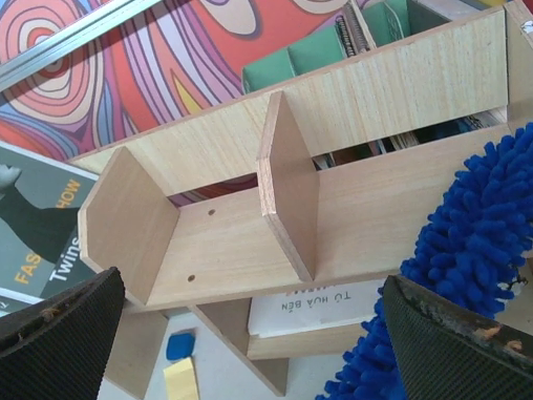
Question: What distance is the divider located at column 286, row 171 from the robot's fingertips? [millimeters] Format: JSON
Answer: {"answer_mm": 205}

